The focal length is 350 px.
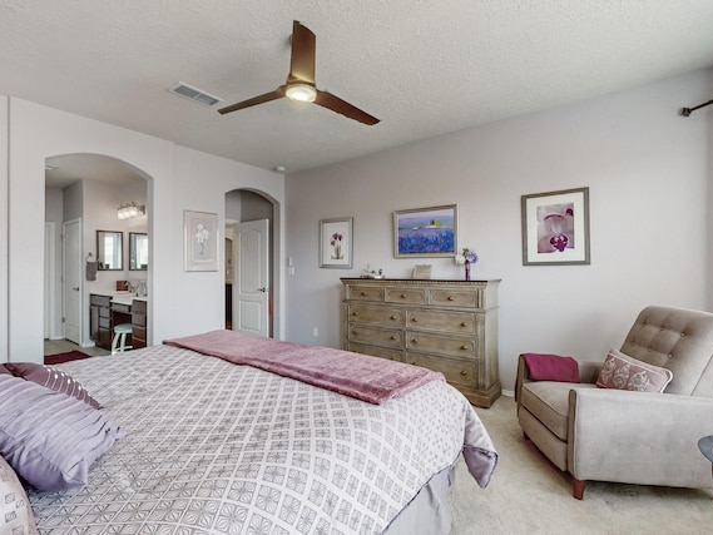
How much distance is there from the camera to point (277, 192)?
5260mm

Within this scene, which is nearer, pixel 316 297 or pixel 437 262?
pixel 437 262

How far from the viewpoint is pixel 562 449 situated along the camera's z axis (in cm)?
207

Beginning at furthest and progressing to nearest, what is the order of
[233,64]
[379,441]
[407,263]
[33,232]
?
[407,263], [33,232], [233,64], [379,441]

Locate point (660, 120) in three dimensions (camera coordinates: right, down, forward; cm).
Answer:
(238, -115, 285)

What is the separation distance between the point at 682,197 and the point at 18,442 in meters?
3.98

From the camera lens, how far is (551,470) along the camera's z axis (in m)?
2.25

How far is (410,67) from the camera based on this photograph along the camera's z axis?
8.23 feet

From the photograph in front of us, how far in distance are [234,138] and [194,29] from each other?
1789mm

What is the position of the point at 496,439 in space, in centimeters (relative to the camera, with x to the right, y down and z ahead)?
(104, 129, 266)

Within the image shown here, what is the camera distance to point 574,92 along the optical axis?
2.97 m

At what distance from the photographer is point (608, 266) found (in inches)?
120

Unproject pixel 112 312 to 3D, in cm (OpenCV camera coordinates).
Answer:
(-356, 65, 485)

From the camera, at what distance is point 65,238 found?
5.78 meters

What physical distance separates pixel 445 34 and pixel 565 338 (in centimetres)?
268

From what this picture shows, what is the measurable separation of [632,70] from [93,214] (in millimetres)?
6941

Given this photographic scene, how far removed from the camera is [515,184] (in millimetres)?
3459

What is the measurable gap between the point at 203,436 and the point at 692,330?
8.79ft

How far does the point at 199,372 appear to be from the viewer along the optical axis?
183 centimetres

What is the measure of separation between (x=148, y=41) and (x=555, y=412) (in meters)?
3.42

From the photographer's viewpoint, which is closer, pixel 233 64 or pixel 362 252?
pixel 233 64

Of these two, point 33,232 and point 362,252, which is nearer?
point 33,232

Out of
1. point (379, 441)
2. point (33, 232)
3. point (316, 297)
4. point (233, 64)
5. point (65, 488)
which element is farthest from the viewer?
point (316, 297)
